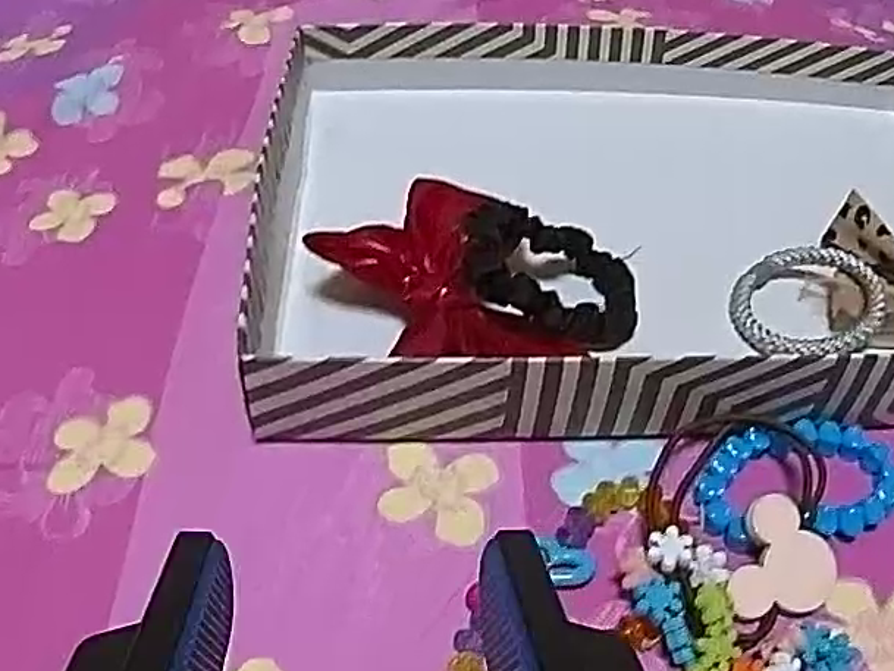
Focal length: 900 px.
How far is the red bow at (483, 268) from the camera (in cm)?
32.1
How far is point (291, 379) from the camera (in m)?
0.256
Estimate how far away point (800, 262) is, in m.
0.317
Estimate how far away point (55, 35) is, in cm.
51.6
